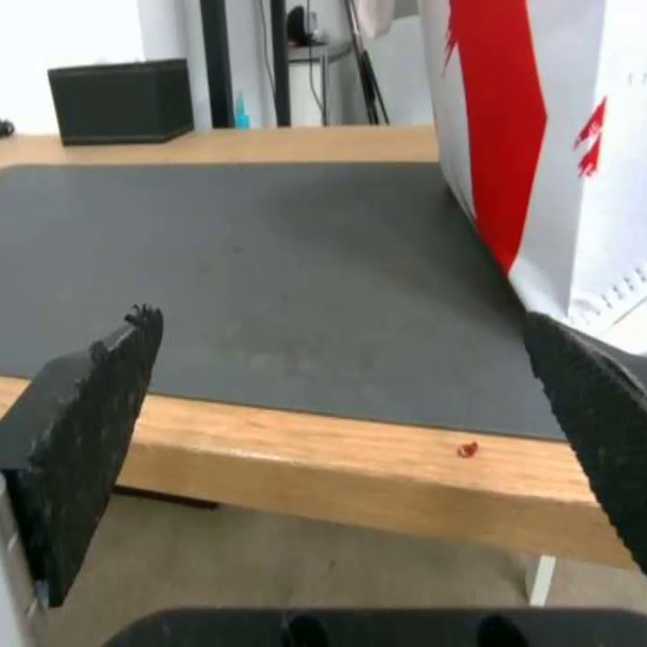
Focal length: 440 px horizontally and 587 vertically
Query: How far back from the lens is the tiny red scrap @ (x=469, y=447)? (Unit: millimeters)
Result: Close to 182 mm.
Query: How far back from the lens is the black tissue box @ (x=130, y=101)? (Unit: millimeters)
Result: Close to 716 mm.
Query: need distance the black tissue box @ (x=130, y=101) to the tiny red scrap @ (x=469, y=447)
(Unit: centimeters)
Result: ~71.8 cm
